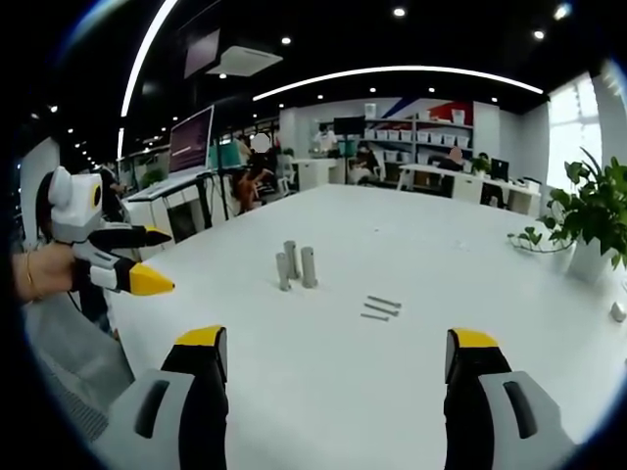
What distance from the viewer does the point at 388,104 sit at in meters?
4.618

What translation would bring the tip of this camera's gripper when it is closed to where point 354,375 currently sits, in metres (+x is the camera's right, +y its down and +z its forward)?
(0.025, 0.083, 0.059)

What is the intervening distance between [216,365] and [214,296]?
0.808 feet

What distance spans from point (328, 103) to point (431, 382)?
648.5 centimetres

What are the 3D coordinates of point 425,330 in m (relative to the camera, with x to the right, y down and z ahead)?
(0.130, 0.120, 0.232)

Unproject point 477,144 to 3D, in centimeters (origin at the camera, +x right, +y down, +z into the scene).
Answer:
(369.4, -232.6, 369.8)

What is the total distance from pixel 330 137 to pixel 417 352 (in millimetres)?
4835

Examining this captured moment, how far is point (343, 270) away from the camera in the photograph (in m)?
0.374

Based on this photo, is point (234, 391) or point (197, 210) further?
point (197, 210)

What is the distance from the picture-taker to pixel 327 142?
4404 millimetres

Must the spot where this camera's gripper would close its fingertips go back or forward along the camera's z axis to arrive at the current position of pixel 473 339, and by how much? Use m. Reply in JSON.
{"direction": "back", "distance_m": 0.024}

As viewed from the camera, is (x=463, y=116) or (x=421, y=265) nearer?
(x=421, y=265)

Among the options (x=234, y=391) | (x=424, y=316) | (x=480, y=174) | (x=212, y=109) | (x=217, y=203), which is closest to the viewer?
(x=234, y=391)

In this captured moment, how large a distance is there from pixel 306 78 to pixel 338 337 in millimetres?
5004

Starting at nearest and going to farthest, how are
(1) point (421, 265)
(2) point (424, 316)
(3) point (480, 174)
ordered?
(2) point (424, 316), (1) point (421, 265), (3) point (480, 174)

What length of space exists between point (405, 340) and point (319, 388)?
0.119 metres

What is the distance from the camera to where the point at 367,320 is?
0.854 ft

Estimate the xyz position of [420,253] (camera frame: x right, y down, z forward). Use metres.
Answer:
(0.207, 0.031, 0.425)

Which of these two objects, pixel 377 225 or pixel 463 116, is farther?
pixel 463 116

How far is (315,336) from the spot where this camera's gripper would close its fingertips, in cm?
12.9

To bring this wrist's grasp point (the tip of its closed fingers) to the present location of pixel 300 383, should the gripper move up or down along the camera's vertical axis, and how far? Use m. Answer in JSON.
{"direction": "down", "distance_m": 0.088}

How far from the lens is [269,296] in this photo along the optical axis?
1.018 ft

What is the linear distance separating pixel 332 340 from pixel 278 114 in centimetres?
658.6

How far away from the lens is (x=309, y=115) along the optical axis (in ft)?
17.897

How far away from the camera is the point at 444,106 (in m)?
3.939

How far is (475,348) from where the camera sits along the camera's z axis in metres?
0.091

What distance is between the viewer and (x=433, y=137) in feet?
13.895
